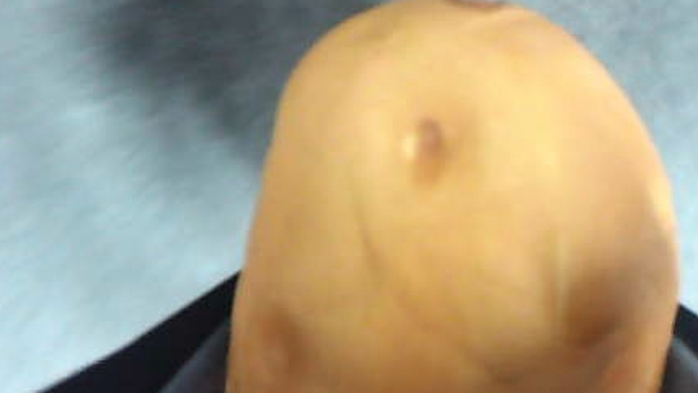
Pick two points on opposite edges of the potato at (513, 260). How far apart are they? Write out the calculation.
True span ≈ 5.2 cm
Opposite edges: (247, 260), (677, 260)
Span in the image = 677 − 247 = 430 px
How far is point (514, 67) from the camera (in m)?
0.08
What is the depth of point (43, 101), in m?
0.14
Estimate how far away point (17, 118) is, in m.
0.14
